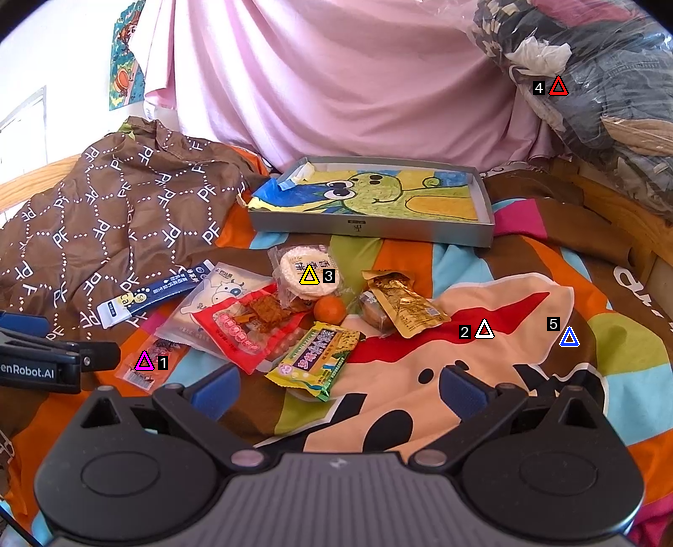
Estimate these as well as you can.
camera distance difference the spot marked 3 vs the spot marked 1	0.087 m
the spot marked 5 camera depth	0.229 m
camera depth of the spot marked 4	0.306 m
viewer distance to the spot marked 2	0.285 m
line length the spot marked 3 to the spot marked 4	0.472 m
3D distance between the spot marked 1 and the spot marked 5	0.422 m
